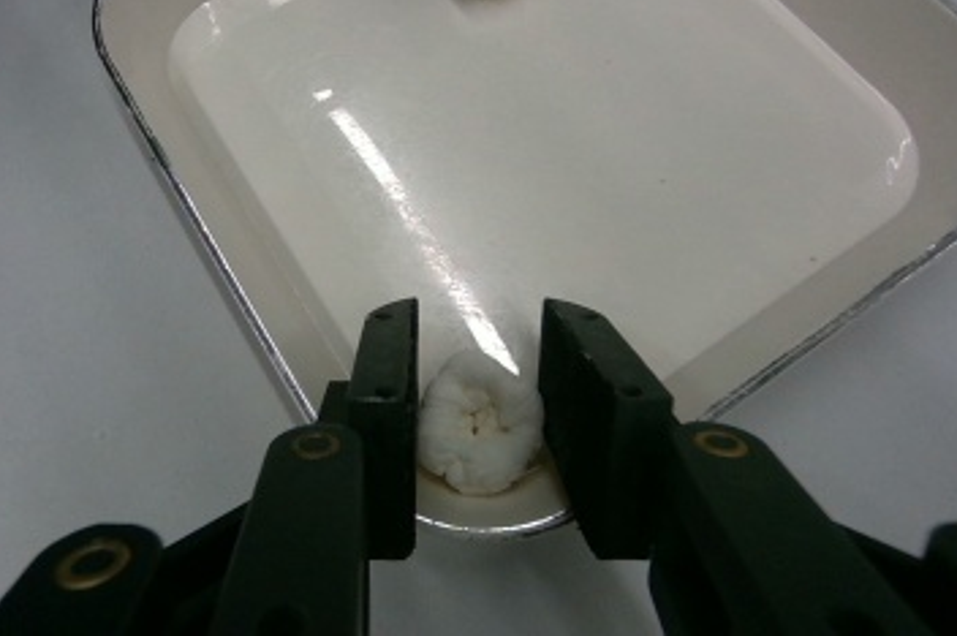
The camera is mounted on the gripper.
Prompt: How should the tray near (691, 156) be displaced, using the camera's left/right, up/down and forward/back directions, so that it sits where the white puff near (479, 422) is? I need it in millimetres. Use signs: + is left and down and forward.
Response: +50, +50, -42

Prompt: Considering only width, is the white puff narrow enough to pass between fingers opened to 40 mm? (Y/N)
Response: Y.

